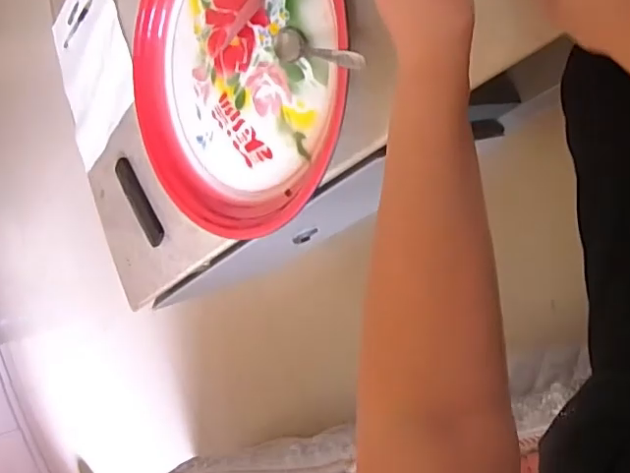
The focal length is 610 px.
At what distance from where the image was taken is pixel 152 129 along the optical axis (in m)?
0.767

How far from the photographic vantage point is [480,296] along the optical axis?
1.062 feet

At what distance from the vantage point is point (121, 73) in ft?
2.884

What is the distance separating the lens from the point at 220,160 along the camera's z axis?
736 millimetres

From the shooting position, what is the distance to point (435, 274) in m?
0.316

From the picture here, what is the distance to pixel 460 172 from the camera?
33.4 cm

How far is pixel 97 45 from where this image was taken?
91.6 centimetres

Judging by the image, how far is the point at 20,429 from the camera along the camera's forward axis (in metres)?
4.053

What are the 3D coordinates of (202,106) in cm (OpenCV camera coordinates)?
(-14.4, -15.7, 73.6)

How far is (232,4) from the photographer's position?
0.656 metres
